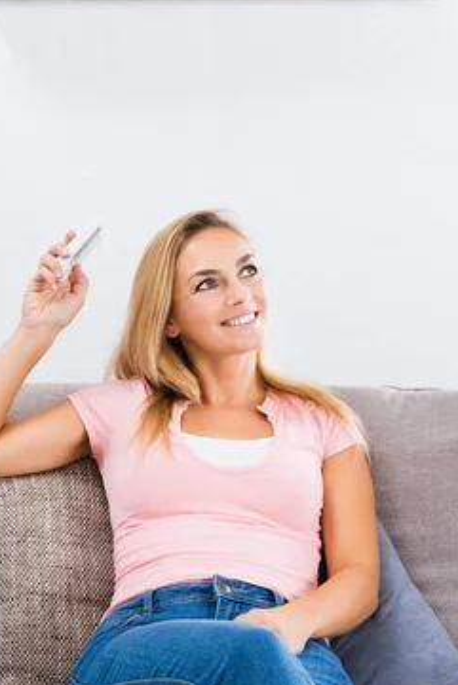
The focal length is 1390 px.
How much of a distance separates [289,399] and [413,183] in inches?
27.3

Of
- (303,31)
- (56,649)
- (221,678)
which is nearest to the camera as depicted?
(221,678)

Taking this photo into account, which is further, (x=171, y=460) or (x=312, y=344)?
(x=312, y=344)

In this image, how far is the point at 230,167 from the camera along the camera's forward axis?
2815 millimetres

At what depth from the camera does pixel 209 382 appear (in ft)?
7.71

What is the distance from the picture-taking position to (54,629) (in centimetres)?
216

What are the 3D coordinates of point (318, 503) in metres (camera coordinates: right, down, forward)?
(0.14, 0.26, 2.21)

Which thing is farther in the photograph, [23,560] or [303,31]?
[303,31]

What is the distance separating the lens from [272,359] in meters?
2.84

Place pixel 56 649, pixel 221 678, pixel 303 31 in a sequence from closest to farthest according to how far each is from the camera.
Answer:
pixel 221 678, pixel 56 649, pixel 303 31

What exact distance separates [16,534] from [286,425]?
465 mm

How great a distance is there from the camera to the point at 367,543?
2196mm

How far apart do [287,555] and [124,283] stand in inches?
34.8

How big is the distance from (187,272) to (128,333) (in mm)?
153

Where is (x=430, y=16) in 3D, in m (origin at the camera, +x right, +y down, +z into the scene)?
(0.40, -0.65, 2.78)

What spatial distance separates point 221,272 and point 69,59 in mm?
727

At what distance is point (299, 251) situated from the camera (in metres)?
2.83

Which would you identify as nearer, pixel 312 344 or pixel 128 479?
pixel 128 479

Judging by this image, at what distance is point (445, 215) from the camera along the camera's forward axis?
2.82 meters

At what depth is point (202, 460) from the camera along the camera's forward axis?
86.5 inches

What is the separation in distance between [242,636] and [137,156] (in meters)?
1.31

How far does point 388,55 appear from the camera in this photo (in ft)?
9.14

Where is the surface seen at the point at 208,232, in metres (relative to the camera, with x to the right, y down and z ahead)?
(-0.04, -0.19, 2.35)
